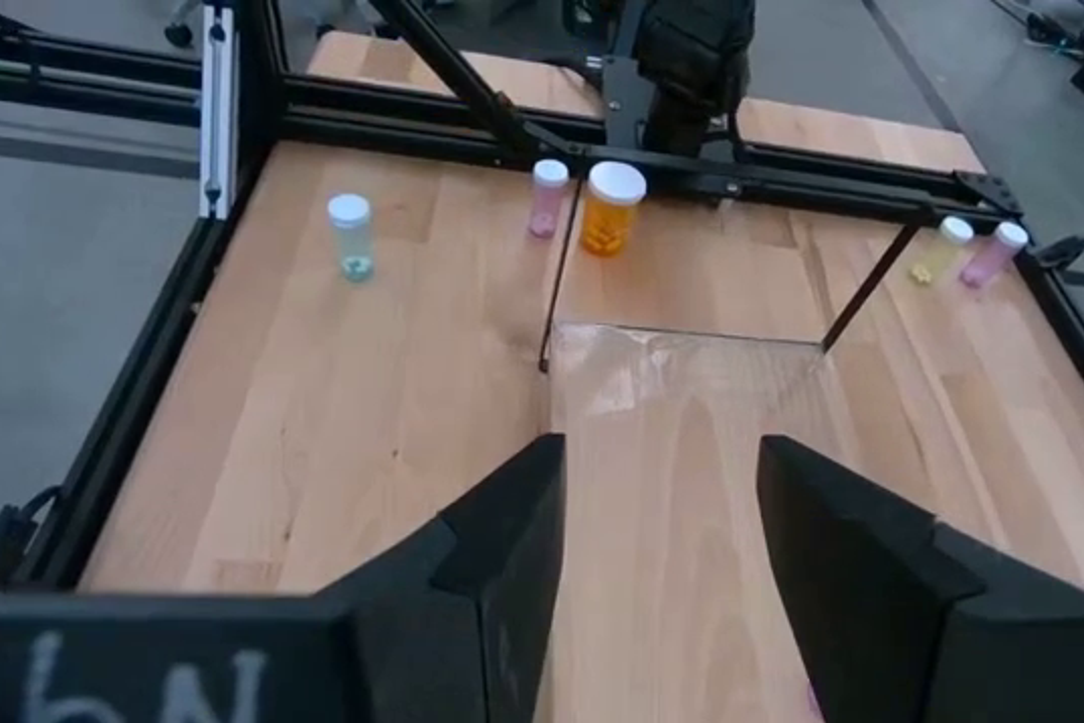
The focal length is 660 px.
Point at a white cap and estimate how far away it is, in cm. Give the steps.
Position in the image: (620, 188)
Opposite edges: (591, 174), (644, 192)
Apparent size = √((644 − 591)² + (192 − 174)²) = 56 px
True size ≈ 4.4 cm
Depth = focal length × true size ÷ apparent size = 660 × 4.4 ÷ 56 = 51.9 cm
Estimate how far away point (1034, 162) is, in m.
2.645
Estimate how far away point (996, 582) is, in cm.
6.1
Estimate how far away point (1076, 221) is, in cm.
241.9
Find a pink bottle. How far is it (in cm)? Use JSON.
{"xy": [988, 263], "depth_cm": 60.5}
